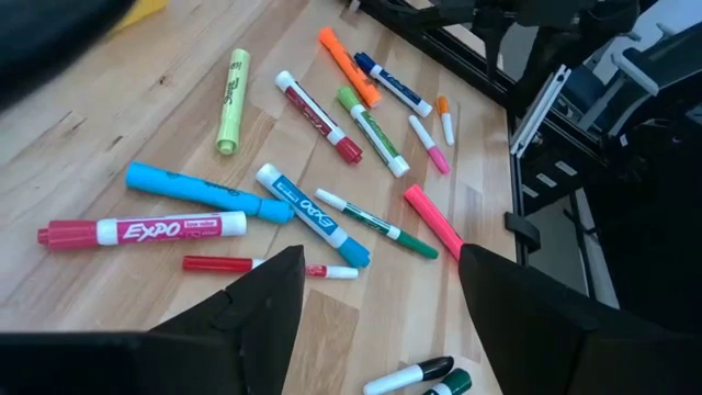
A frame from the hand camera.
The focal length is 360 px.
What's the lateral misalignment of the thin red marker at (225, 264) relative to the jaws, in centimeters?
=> Left by 10.1 cm.
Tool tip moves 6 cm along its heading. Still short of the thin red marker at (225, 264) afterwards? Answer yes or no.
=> Yes.
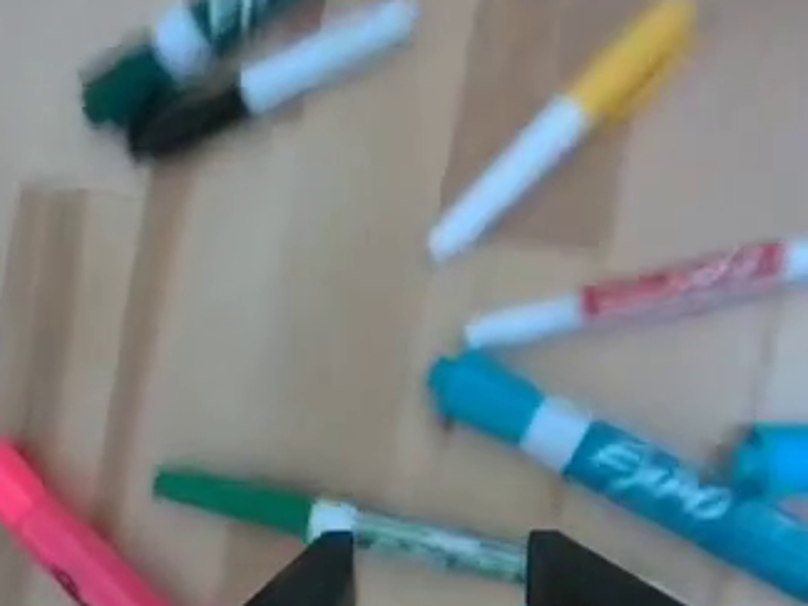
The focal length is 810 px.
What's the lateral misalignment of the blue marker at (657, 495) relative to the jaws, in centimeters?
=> Right by 5.9 cm.
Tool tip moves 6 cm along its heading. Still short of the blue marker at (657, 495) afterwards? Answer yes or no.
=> Yes.
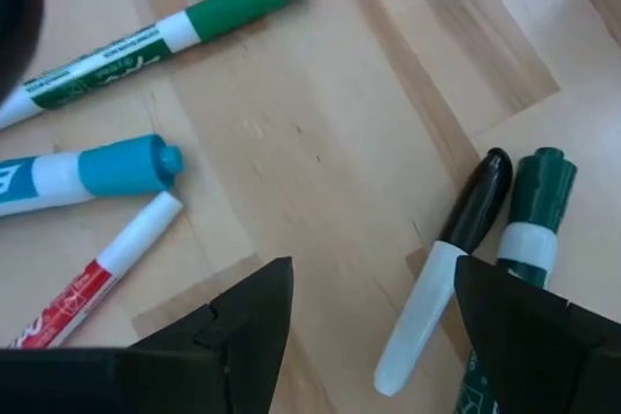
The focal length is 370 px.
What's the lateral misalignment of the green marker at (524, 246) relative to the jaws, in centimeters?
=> Right by 4.6 cm.
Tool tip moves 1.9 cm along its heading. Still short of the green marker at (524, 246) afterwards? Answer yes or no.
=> No.
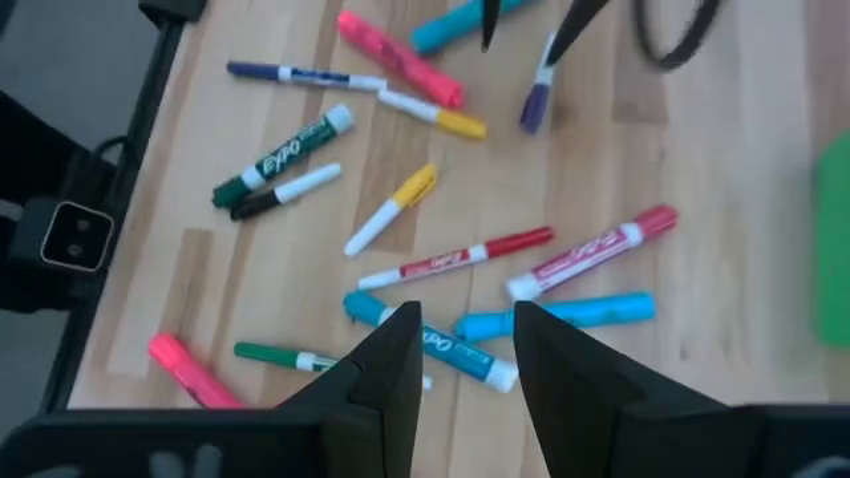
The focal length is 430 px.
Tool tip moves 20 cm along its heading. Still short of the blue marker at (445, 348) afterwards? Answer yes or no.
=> No.
